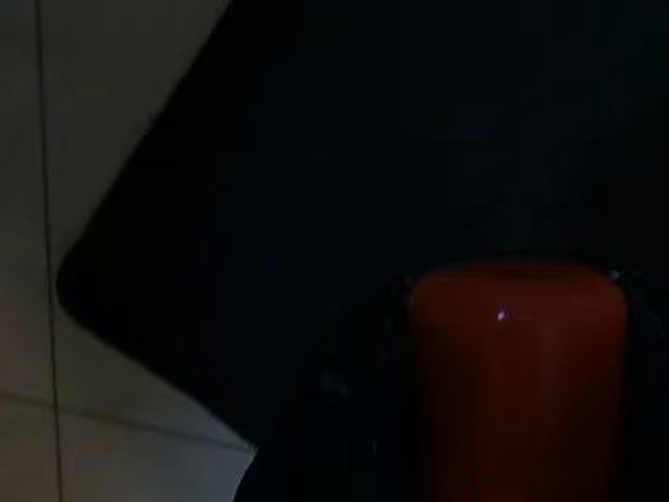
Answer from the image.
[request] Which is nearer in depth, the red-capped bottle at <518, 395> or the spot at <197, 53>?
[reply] The red-capped bottle at <518, 395>.
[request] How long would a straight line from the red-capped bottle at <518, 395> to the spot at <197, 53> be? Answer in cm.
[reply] 64.0 centimetres.
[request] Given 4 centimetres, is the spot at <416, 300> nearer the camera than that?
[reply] No.
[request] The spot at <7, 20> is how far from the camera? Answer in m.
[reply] 0.770 metres.
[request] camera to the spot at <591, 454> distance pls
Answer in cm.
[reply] 8.6 centimetres.
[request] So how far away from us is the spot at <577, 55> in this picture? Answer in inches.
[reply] 22.9 inches.
